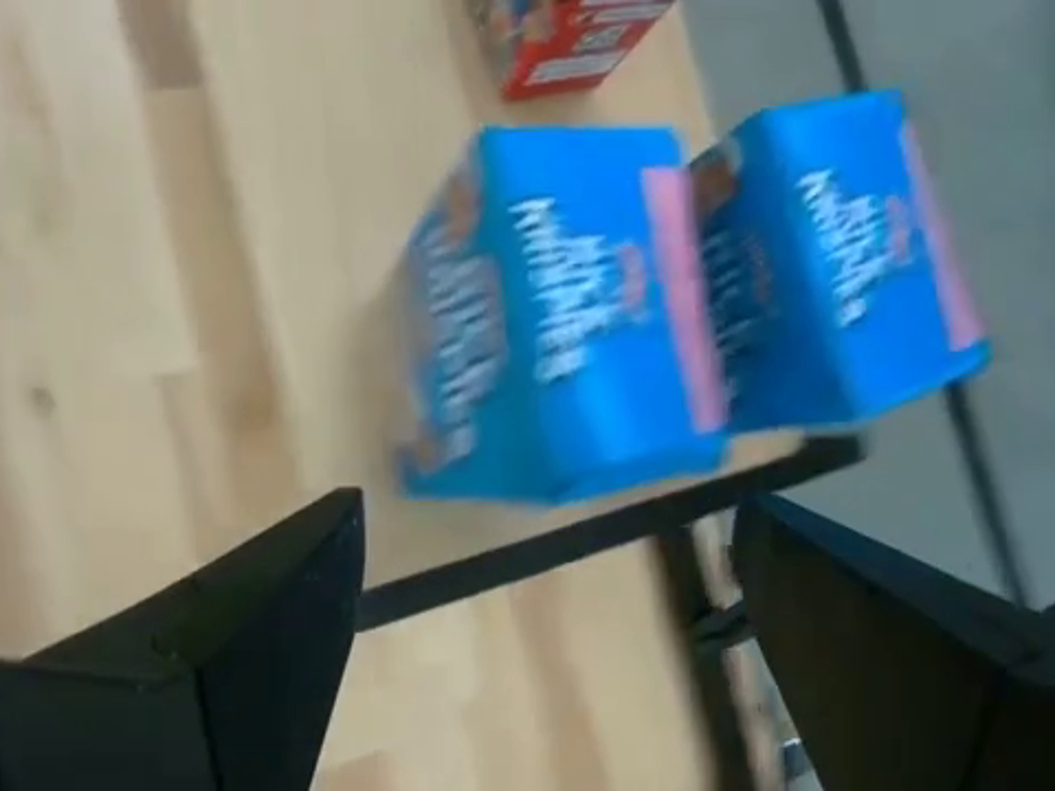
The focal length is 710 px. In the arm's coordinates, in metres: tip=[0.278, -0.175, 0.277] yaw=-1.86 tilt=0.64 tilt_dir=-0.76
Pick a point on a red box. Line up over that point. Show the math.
Red box: pixel (559, 42)
Spot straight below the gripper: (386, 536)
Offset right in the image ≈ 0.044 m
Offset up in the image ≈ 0.162 m
Image right, in the arm's axes = (cos(yaw), sin(yaw)) = (cos(-1.86), sin(-1.86)) = (-0.285, -0.958)
Image up, in the arm's axes = (-sin(yaw), cos(yaw)) = (0.958, -0.285)
Move = offset right · image right + offset up · image up = 0.044 · (-0.285, -0.958) + 0.162 · (0.958, -0.285) = (0.143, -0.088) m
Goal = tip + move = (0.278, -0.175) + (0.143, -0.088) = (0.421, -0.263) m
Distance to move = √(0.143² + (-0.088)²) = 0.168 m
Lined up to begin with (within 0.02 m)? 0.168 ≥ 0.02, so no
